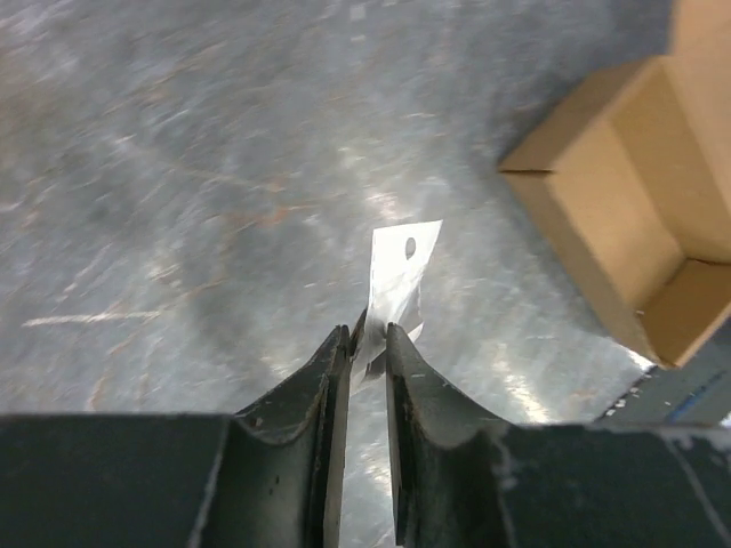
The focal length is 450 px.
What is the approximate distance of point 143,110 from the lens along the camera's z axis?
0.704 ft

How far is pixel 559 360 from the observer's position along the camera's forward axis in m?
0.34

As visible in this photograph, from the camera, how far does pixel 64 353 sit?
230 mm

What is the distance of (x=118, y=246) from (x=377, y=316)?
151mm

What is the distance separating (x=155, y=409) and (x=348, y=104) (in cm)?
20.2

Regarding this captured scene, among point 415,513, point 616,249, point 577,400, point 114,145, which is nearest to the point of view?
point 415,513

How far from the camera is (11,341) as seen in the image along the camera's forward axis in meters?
0.22

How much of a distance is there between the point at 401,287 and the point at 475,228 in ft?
0.49

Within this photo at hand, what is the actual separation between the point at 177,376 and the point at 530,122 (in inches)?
10.36

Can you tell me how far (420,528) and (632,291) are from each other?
1.135ft

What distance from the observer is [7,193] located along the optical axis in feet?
0.67

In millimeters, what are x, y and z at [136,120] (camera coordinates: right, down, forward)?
(-114, -75, 215)

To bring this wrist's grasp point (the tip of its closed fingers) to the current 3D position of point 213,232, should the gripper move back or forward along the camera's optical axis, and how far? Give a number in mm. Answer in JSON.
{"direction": "forward", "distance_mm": 90}

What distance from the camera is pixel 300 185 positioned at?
24.8cm

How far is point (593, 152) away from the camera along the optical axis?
30.3 cm

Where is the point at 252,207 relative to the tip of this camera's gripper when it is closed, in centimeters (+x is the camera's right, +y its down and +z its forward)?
(-6.2, -5.6, 9.3)

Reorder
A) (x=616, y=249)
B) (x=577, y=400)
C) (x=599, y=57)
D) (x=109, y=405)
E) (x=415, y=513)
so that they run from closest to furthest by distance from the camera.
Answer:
1. (x=415, y=513)
2. (x=109, y=405)
3. (x=599, y=57)
4. (x=616, y=249)
5. (x=577, y=400)

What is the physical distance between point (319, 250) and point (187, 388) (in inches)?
4.30

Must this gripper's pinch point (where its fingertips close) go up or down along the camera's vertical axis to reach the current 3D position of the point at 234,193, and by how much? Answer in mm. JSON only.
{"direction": "up", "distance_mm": 63}

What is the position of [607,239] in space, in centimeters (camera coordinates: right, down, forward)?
(17.2, -2.6, 32.6)

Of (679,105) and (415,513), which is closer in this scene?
(415,513)

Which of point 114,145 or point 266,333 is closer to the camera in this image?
point 114,145

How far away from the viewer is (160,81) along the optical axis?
0.702ft

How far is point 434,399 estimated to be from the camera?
83mm

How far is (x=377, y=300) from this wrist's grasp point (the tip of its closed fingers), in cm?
1.2

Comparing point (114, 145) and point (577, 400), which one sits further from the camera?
point (577, 400)

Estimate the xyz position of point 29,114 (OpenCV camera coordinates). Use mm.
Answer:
(-156, -73, 201)
